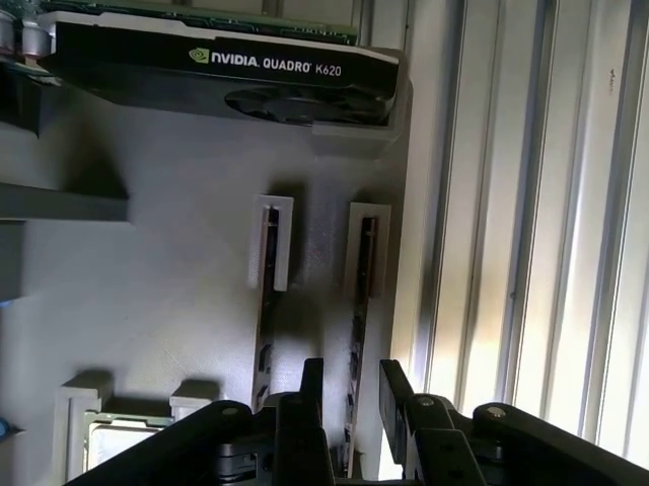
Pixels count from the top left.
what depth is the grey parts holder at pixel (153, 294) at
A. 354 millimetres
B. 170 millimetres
B. 170 millimetres
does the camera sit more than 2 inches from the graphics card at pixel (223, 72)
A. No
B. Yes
B. Yes
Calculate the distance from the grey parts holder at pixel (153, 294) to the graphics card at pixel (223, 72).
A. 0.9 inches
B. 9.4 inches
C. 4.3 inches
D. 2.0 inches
C. 4.3 inches
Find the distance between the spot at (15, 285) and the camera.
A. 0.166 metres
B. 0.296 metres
A. 0.166 metres
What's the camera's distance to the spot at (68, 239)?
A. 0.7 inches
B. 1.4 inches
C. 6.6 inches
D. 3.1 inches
C. 6.6 inches
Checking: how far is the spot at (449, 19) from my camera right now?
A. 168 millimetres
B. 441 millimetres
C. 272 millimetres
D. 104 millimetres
A. 168 millimetres
